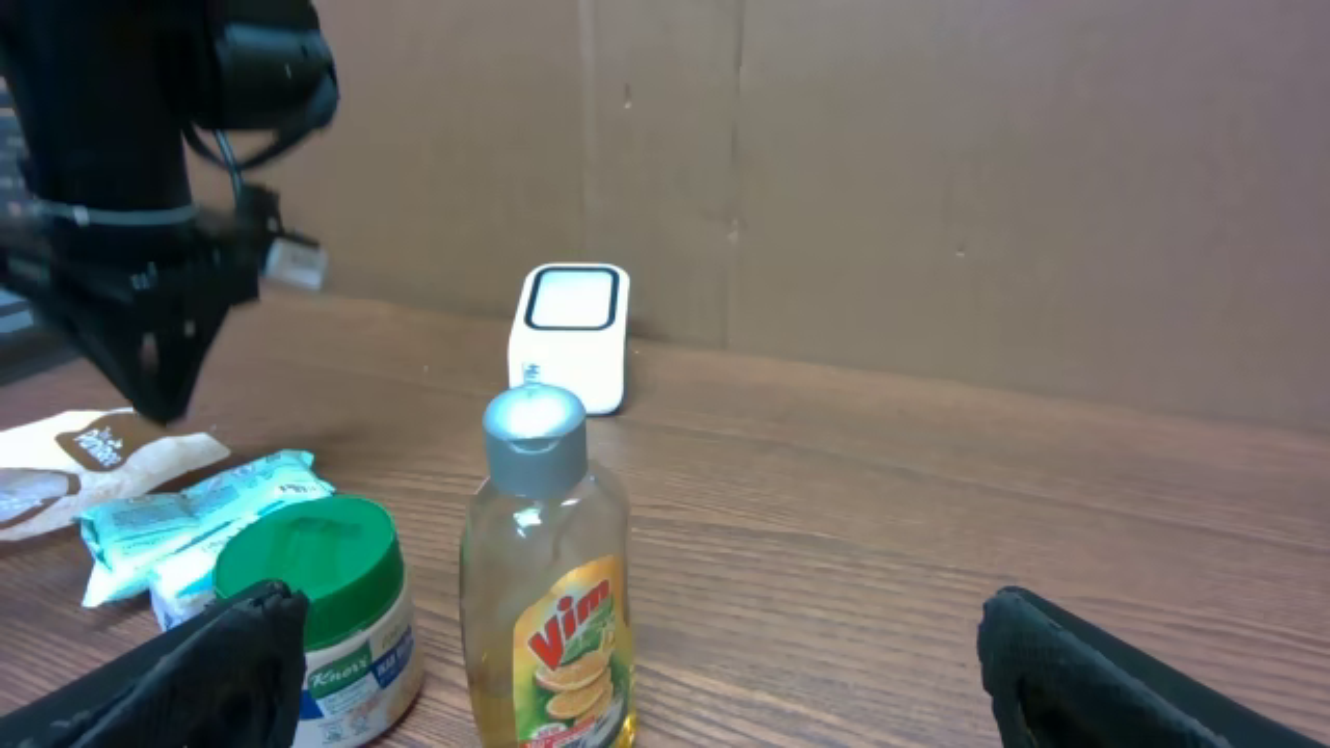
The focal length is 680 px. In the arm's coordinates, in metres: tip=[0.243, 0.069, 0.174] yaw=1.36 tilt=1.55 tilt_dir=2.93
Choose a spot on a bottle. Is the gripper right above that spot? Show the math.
Bottle: at (551, 582)
Spot straight below the gripper: below the image
Gap right in the image ≈ -0.033 m
Gap up in the image ≈ 0.089 m
Image right, in the arm's axes = (cos(yaw), sin(yaw)) = (cos(1.36), sin(1.36)) = (0.209, 0.978)
Image up, in the arm's axes = (-sin(yaw), cos(yaw)) = (-0.978, 0.209)
Move = gap right * image right + gap up * image up = -0.033 * (0.209, 0.978) + 0.089 * (-0.978, 0.209) = (-0.094, -0.014) m
Target = tip + move = (0.243, 0.069) + (-0.094, -0.014) = (0.149, 0.055) m
Distance to move = sqrt((-0.094)^2 + (-0.014)^2) = 0.095 m
Lined up (within 0.02 m)? 0.095 >= 0.02, so no
